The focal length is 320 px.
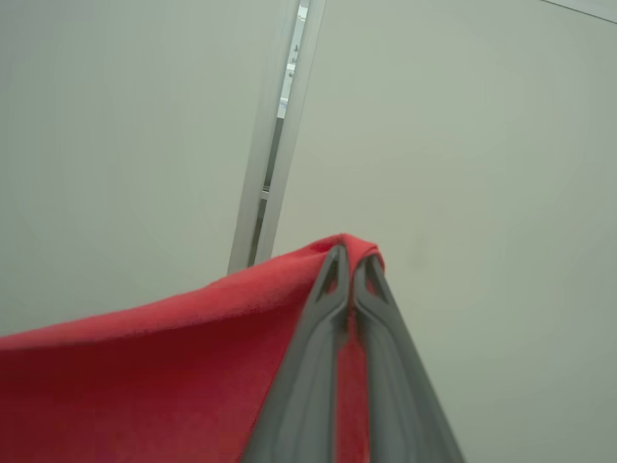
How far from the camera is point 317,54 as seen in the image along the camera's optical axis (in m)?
0.63

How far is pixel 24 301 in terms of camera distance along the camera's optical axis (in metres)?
0.76

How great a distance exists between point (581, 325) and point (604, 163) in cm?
33.3

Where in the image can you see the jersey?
(123,379)

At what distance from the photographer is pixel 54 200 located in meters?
0.73

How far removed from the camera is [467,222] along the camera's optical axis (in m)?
0.61

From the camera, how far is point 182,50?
660mm

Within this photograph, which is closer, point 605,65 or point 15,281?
point 605,65

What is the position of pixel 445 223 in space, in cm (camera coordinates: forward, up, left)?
(62.2, 1.6, -27.8)

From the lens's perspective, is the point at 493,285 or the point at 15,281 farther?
the point at 15,281

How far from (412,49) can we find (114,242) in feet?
2.40

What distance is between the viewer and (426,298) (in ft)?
2.11

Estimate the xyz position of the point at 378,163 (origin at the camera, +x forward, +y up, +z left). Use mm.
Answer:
(630, 138, -142)

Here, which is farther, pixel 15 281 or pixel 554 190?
pixel 15 281

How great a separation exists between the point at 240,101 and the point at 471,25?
0.48 meters

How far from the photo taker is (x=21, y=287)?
75.7 centimetres

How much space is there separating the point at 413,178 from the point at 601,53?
0.43 meters

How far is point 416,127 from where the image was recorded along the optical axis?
2.008 ft
